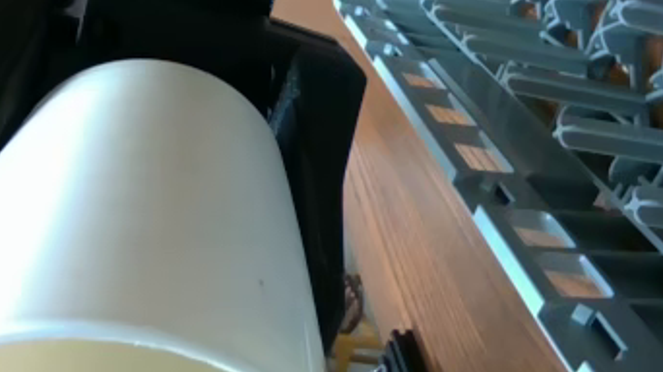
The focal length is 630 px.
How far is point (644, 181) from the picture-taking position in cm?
30.5

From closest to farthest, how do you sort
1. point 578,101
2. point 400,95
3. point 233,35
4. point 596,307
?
1. point 233,35
2. point 596,307
3. point 578,101
4. point 400,95

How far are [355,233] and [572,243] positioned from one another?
452mm

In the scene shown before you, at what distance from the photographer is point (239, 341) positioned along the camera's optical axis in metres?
0.076

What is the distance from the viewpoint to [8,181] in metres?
0.098

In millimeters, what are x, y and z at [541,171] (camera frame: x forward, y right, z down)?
(340, 113, -8)

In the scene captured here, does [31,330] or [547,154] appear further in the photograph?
[547,154]

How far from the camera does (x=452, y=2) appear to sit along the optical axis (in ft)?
1.466

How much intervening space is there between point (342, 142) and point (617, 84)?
0.768 feet

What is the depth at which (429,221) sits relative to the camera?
564 millimetres

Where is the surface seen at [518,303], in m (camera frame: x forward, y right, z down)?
(0.426, 0.126, 0.079)

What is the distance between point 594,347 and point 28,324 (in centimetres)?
20.8

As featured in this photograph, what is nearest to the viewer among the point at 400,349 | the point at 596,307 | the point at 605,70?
the point at 596,307

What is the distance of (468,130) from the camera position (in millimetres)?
368

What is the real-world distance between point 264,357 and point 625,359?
188mm

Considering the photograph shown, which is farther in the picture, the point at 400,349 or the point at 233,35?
the point at 400,349

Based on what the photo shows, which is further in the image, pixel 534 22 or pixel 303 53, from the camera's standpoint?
pixel 534 22

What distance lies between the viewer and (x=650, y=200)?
0.701ft

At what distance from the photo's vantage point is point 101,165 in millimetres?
99

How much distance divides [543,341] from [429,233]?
0.179 metres

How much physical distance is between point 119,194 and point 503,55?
357 mm

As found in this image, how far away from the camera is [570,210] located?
31.8 cm

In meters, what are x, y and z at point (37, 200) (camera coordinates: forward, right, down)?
(0.091, -0.043, 0.002)
